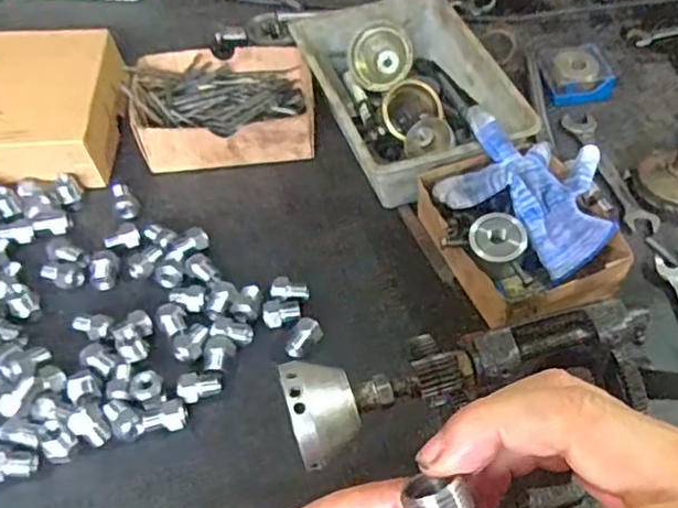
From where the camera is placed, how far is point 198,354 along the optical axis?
0.530m

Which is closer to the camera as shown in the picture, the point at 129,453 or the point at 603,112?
the point at 129,453

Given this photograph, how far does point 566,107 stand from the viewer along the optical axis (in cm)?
71.2

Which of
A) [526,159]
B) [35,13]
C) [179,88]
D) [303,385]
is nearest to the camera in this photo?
[303,385]

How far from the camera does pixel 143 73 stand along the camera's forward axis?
2.352 feet

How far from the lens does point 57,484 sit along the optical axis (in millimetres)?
473

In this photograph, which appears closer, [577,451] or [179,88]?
[577,451]

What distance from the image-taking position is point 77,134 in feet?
2.092

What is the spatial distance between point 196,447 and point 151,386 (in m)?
0.057

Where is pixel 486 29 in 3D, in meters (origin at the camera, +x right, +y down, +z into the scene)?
(0.176, -0.261, 0.783)

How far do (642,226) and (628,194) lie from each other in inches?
1.56

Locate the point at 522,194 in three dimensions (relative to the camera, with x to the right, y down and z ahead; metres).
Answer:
(0.153, -0.049, 0.541)

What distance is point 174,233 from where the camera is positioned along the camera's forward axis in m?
0.620

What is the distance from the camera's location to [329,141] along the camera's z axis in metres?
0.711

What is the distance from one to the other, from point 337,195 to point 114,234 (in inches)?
8.04

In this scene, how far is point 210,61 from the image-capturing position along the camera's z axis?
2.412 ft

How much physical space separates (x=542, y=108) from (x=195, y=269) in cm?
39.8

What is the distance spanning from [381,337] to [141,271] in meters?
0.213

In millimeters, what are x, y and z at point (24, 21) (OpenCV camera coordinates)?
(-374, -279, 898)

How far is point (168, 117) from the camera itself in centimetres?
69.0

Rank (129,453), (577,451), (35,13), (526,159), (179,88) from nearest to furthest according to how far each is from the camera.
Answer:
1. (577,451)
2. (129,453)
3. (526,159)
4. (179,88)
5. (35,13)

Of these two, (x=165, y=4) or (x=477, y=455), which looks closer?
(x=477, y=455)

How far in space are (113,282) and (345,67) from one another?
34.3 cm
